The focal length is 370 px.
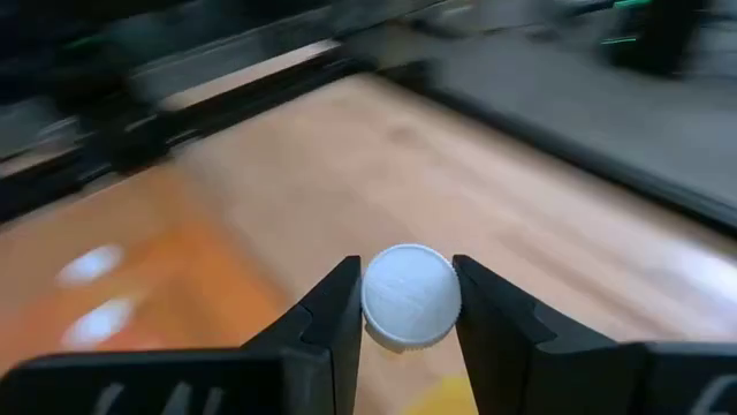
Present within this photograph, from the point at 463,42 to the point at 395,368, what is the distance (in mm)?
2728

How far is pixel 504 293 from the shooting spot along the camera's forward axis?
7.9cm

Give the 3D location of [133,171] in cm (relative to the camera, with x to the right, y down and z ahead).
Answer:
(-32.4, -4.7, 49.1)

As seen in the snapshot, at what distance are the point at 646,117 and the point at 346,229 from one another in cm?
204.3

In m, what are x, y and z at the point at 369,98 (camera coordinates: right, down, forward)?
(-0.012, -0.171, 0.591)

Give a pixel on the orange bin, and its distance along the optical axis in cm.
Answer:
[127,311], 32.6 cm

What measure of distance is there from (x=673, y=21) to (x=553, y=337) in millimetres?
2479

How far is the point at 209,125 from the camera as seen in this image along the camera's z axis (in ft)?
1.78

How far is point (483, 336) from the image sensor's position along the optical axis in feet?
0.26

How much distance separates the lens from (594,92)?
204.4cm

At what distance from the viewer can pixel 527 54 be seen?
2.40 meters

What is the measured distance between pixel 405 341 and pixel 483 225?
0.30 metres

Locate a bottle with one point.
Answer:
(411, 296)

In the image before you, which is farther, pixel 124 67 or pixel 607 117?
pixel 607 117

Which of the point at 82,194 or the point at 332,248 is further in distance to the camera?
the point at 82,194

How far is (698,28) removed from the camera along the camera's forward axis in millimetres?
1768

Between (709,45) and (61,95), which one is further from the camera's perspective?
(709,45)

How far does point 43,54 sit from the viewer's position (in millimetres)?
382

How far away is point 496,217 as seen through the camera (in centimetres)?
37.4
